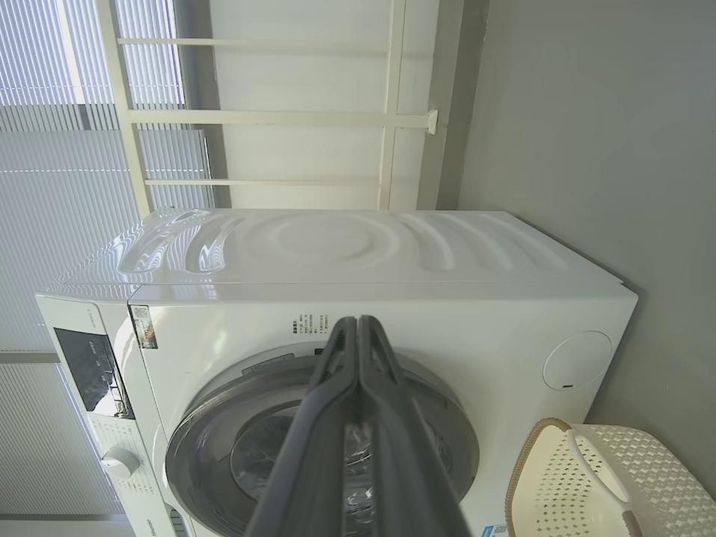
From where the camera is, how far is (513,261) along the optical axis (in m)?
0.54

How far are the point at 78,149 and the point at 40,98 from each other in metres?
0.17

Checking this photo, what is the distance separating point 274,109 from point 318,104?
0.439 feet

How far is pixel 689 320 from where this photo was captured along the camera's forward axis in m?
0.44

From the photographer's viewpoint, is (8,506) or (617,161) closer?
(617,161)

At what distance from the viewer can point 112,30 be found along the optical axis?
33.34 inches

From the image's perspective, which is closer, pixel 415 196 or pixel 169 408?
pixel 169 408

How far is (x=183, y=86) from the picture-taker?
1.04 m

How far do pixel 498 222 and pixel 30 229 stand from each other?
1487 mm

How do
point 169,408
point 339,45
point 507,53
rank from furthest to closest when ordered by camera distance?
point 339,45
point 507,53
point 169,408

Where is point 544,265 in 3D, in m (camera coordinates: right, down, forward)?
(0.273, -0.005, 0.545)

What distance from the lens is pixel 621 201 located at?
0.55 m

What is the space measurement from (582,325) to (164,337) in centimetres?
54.3

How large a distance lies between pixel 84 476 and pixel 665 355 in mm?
2354

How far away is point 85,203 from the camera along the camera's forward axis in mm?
1199

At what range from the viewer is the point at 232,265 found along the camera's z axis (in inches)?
19.18

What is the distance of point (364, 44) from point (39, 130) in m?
1.03

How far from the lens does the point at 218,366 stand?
47.0cm

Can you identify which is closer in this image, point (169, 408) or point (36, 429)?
point (169, 408)

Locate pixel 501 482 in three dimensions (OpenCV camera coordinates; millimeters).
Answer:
(256, 381, 659)

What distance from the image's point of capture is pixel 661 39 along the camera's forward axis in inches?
18.11

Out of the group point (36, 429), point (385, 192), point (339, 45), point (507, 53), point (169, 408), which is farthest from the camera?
point (36, 429)

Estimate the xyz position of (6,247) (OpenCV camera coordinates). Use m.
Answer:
(-1.239, -0.072, 1.221)
